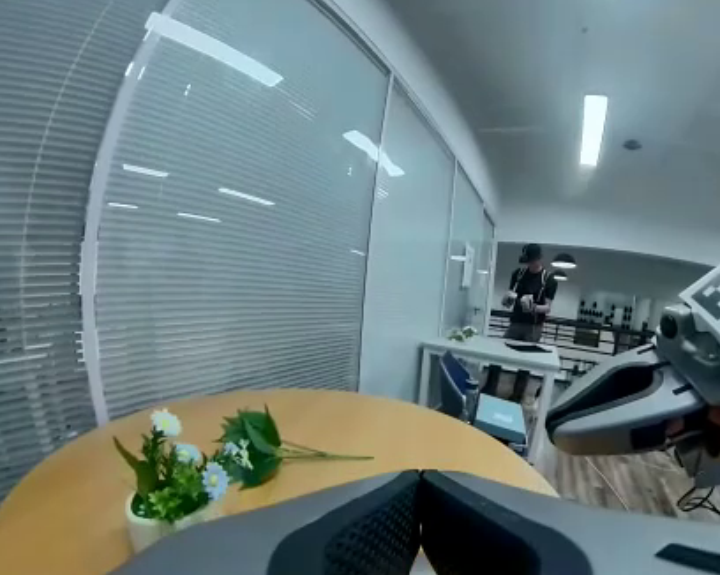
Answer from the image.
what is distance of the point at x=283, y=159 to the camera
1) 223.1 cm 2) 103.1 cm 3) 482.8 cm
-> 2
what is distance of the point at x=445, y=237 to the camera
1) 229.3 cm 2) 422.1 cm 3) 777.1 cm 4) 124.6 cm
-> 1
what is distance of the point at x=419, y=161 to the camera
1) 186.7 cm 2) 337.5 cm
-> 1
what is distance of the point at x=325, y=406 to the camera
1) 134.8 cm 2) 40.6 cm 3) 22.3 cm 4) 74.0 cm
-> 4
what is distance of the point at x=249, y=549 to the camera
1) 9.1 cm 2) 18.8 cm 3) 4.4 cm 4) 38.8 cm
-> 3
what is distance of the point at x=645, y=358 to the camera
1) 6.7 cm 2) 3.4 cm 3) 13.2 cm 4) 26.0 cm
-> 3
